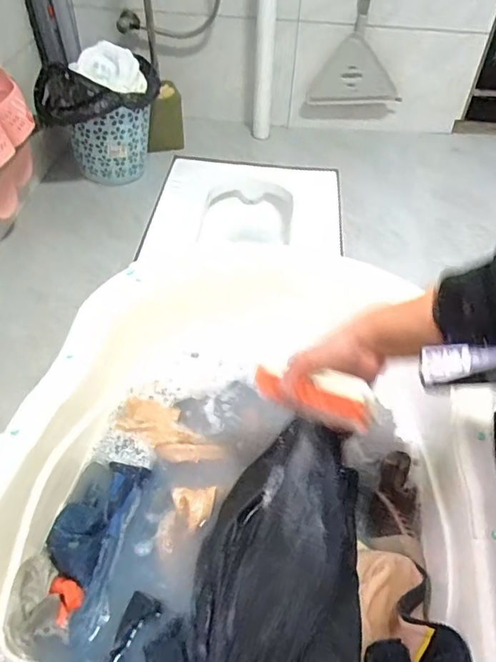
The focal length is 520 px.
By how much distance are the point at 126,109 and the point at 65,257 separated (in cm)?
36.1

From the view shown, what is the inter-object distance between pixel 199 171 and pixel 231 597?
43.92 inches

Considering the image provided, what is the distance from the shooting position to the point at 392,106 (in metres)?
1.44

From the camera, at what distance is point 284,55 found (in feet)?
4.53

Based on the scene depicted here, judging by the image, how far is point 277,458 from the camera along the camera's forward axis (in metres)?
0.61

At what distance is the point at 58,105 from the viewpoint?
1.06m

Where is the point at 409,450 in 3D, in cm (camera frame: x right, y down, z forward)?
(21.1, 15.5, 67.7)

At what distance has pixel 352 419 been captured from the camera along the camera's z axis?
1.678 ft

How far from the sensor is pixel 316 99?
144.9 cm

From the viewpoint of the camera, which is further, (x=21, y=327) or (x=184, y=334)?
(x=21, y=327)

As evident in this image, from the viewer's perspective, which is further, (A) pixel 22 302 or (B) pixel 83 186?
(B) pixel 83 186

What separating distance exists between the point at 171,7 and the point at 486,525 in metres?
1.36

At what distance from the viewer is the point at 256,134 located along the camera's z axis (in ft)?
5.07

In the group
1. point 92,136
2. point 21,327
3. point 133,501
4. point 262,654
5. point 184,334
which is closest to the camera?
point 262,654

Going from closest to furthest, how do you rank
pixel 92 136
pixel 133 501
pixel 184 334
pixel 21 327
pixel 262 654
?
pixel 262 654 < pixel 133 501 < pixel 184 334 < pixel 21 327 < pixel 92 136

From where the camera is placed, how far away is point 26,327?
0.96 metres

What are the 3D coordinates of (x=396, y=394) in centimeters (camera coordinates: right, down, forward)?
(20.6, 8.9, 72.2)

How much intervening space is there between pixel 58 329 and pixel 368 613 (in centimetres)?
71.6

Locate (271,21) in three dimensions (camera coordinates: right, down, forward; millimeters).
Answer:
(61, -784, 1315)

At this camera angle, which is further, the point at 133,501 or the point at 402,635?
the point at 133,501

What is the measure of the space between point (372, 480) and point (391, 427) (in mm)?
89

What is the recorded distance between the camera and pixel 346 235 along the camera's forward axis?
1177mm

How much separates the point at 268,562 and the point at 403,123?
134.2cm
